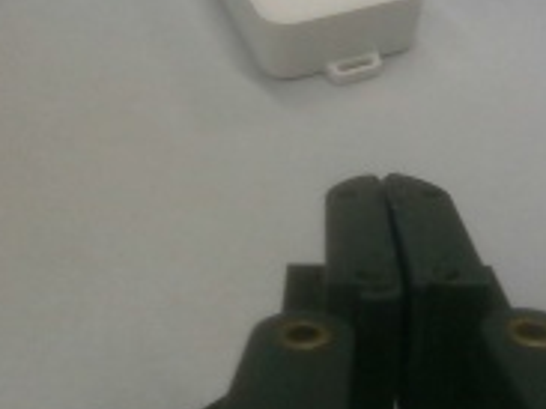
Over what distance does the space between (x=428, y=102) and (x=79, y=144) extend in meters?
0.134

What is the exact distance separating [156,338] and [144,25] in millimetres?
151

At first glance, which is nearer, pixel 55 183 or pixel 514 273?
pixel 514 273

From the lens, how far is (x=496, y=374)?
0.064 meters

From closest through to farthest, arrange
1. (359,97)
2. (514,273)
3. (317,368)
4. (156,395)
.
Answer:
(317,368) < (156,395) < (514,273) < (359,97)

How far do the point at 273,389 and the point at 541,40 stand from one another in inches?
10.28

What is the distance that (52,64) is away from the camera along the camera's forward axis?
10.71 inches

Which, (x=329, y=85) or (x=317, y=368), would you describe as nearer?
(x=317, y=368)

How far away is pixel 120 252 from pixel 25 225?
1.37 inches

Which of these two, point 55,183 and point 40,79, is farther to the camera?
point 40,79

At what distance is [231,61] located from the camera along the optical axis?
0.890ft

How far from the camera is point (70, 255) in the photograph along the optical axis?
21.4 centimetres

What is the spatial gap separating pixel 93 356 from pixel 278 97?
0.396 ft

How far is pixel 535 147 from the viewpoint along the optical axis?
238mm

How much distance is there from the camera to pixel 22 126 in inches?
9.84

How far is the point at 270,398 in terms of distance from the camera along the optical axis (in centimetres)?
6.1

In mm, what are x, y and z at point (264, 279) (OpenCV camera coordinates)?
(-2, 23, 206)

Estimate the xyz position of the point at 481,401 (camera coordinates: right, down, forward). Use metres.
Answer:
(0.023, 0.021, 0.069)

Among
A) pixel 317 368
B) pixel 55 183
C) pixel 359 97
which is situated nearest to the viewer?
pixel 317 368

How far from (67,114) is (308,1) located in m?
0.102

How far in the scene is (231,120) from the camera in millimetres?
250

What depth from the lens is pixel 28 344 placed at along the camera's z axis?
19.5cm

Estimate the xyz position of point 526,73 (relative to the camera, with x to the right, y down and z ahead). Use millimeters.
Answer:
(107, -55, 264)
